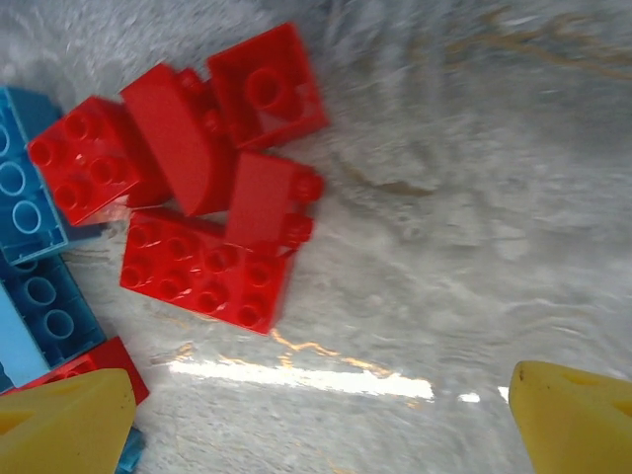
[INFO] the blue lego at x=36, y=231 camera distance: 6.0 in
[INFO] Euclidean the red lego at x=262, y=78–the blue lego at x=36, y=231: 4.3 in
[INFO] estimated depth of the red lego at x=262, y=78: 5.0 in
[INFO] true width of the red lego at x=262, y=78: 1.3 in
